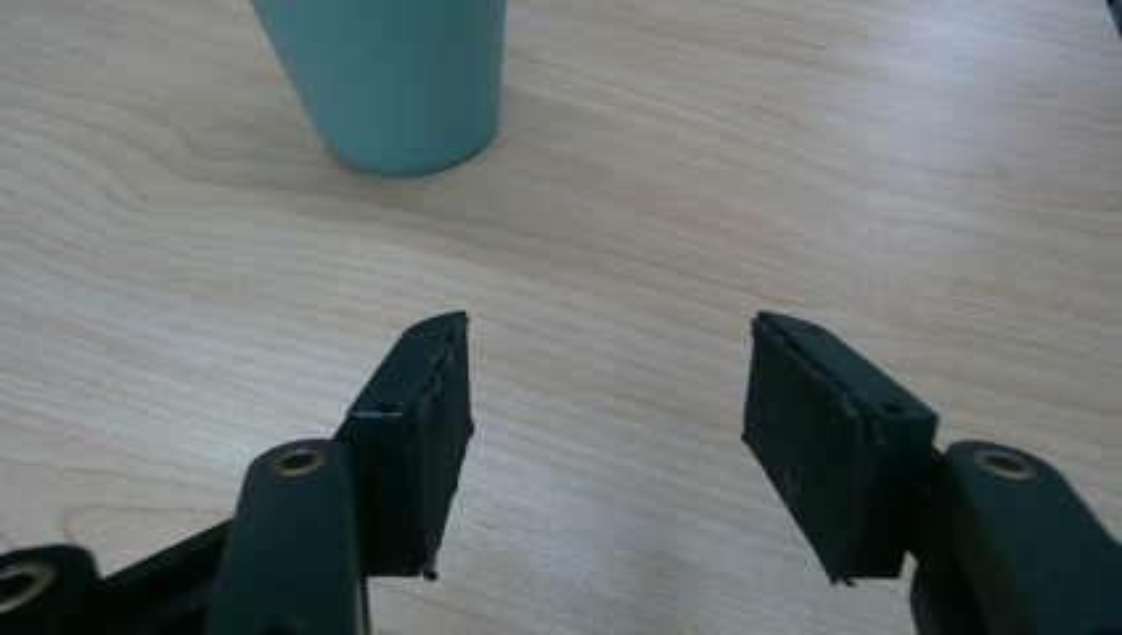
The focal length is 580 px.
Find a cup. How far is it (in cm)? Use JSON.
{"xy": [385, 80], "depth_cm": 17.1}
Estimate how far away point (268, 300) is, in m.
0.174
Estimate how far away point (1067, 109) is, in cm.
24.3
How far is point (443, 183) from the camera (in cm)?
20.4
